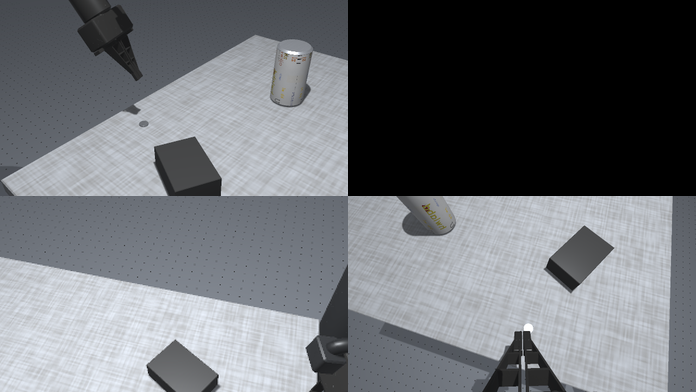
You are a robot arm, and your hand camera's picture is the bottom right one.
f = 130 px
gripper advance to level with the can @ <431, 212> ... 14.7 cm
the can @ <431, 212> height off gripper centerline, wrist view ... up by 15.8 cm
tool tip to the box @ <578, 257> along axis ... 11.6 cm
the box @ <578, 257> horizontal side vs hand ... right
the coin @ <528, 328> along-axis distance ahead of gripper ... 8.2 cm
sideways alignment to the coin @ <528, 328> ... right by 1.3 cm
